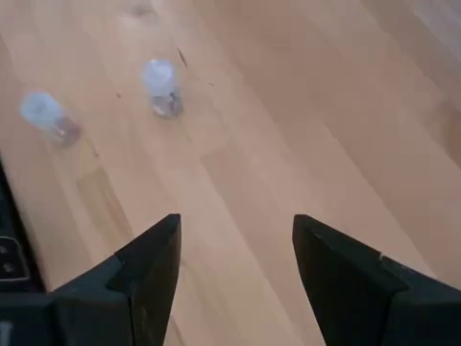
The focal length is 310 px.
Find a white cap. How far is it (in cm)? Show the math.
Position in the image: (42, 111)
Endpoints: (26, 95), (54, 123)
Size in the image = √((54 − 26)² + (123 − 95)²) = 40 px
Actual size ≈ 3.6 cm
Distance = focal length × actual size ÷ size in the image = 310 × 3.6 ÷ 40 = 27.9 cm
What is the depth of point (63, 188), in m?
0.329
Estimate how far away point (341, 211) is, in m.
0.314
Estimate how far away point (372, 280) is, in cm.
6.3
